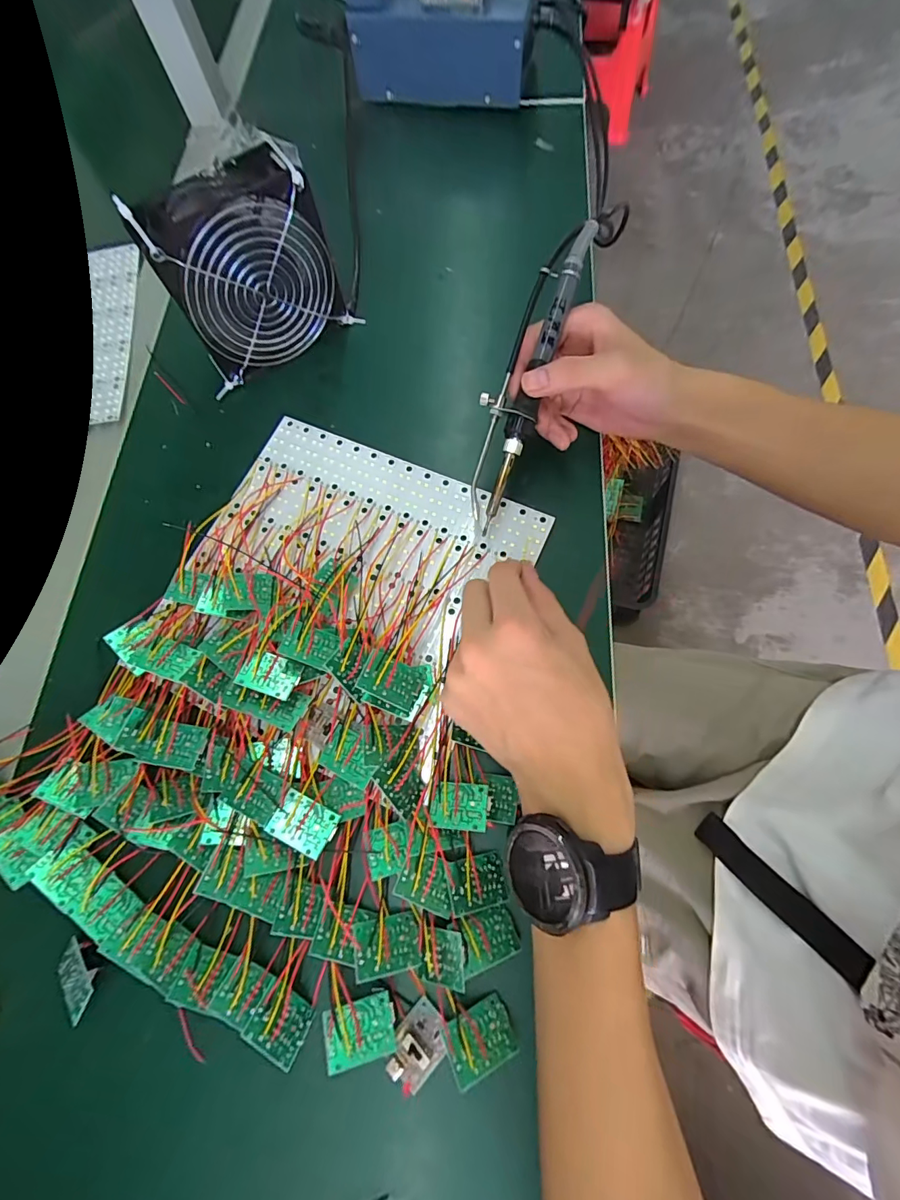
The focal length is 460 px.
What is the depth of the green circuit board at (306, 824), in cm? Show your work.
Opposite edges: (275, 810), (329, 841)
Physical size across the view ≈ 3.6 cm
Size in the image = √((329 − 275)² + (841 − 810)²) = 62 px
Distance from the camera = focal length × physical size ÷ size in the image = 460 × 3.6 ÷ 62 = 26.7 cm
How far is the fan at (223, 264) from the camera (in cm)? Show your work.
Opposite edges: (199, 172), (298, 358)
Physical size across the view ≈ 16.1 cm
Size in the image = √((298 − 199)² + (358 − 172)²) = 211 px
Distance from the camera = focal length × physical size ÷ size in the image = 460 × 16.1 ÷ 211 = 35.1 cm
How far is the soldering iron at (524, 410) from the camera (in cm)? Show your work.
Opposite edges: (601, 213), (475, 522)
Physical size across the view ≈ 23.3 cm
Size in the image = √((601 − 475)² + (522 − 213)²) = 334 px
Distance from the camera = focal length × physical size ÷ size in the image = 460 × 23.3 ÷ 334 = 32.1 cm
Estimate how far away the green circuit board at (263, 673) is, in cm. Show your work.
Opposite edges: (242, 664), (297, 685)
Physical size across the view ≈ 3.7 cm
Size in the image = √((297 − 242)² + (685 − 664)²) = 59 px
Distance from the camera = focal length × physical size ÷ size in the image = 460 × 3.7 ÷ 59 = 28.8 cm
